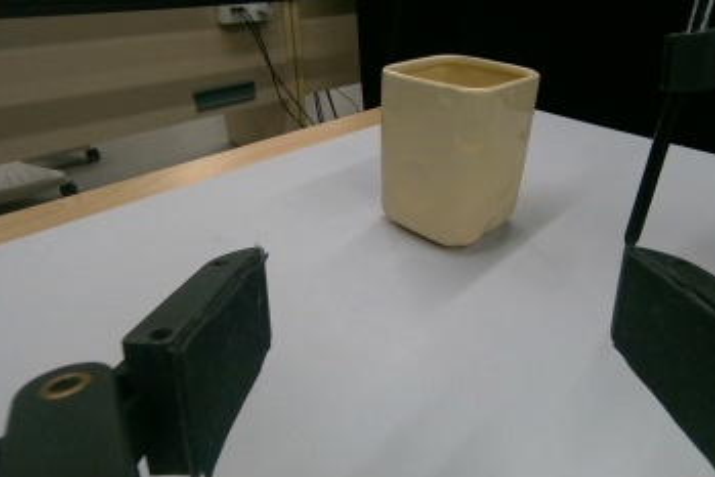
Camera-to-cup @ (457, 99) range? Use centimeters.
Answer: approx. 24.6 cm
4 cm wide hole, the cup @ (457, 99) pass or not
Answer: nope
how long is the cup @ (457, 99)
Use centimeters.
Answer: approx. 13.6 cm
